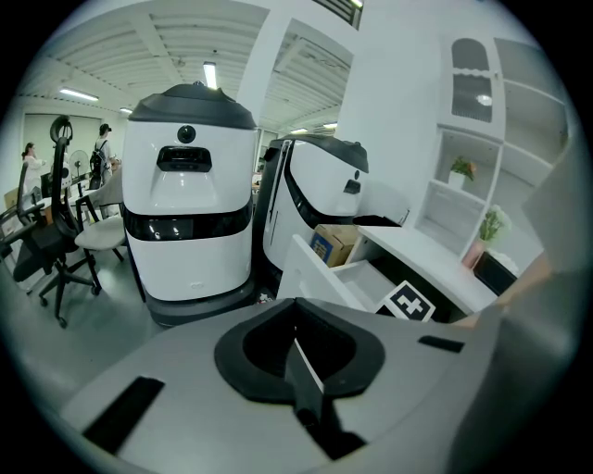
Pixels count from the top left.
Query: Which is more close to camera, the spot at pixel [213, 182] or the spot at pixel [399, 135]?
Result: Closer: the spot at pixel [213, 182]
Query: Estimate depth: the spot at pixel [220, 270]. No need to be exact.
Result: Depth: 22 inches.
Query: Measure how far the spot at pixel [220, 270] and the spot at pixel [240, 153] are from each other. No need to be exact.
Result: Best guess: 19 inches.
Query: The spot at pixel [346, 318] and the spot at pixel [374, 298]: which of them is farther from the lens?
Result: The spot at pixel [374, 298], I'd say.
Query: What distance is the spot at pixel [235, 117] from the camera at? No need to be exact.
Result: 14 inches.
